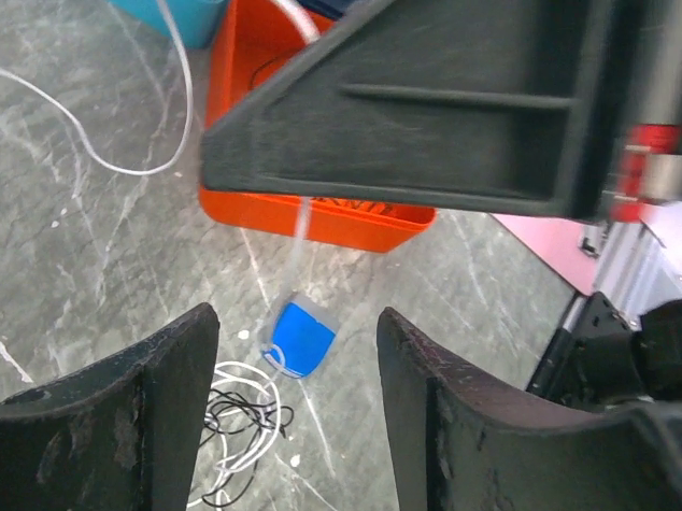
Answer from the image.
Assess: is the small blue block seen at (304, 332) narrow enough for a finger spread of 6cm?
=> yes
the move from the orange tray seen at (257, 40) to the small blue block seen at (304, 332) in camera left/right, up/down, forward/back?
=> right 4.5cm, down 25.1cm, back 8.4cm
